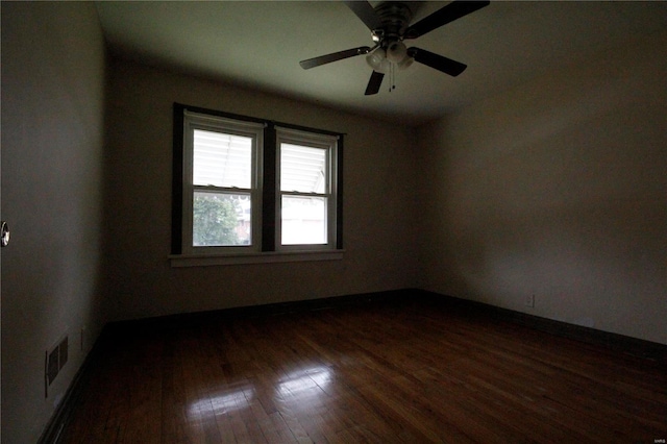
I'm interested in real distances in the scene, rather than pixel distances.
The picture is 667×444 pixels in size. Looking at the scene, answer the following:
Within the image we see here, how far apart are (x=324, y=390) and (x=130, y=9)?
302 cm

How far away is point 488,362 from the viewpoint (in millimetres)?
2162

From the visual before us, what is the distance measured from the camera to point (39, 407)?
1.20 m

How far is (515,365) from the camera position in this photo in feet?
6.92

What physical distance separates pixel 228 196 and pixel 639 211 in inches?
152

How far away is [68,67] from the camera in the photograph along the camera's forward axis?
1.53 m

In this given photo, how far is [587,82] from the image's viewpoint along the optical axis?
2.66 metres

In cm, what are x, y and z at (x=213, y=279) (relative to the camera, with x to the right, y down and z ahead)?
(-131, 63, 307)

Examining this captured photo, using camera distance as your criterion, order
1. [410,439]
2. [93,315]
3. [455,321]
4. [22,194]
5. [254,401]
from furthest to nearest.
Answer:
[455,321] → [93,315] → [254,401] → [410,439] → [22,194]

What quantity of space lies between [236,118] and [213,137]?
34 centimetres

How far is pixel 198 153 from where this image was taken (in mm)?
3084

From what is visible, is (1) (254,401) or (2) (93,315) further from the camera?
(2) (93,315)

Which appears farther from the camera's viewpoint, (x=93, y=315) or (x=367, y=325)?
(x=367, y=325)

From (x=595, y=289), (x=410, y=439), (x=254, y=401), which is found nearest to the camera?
(x=410, y=439)

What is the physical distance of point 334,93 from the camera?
338 centimetres

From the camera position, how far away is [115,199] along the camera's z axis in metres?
2.68

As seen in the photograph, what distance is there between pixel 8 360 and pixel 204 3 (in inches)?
91.1

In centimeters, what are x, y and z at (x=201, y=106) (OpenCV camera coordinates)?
(-143, -125, 306)

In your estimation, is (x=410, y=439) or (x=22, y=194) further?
(x=410, y=439)

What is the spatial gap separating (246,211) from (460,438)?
110 inches

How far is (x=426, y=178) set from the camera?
4359 millimetres

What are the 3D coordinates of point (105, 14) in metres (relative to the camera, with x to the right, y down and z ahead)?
(-1.72, -1.57, 2.13)

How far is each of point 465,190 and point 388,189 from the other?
107 centimetres
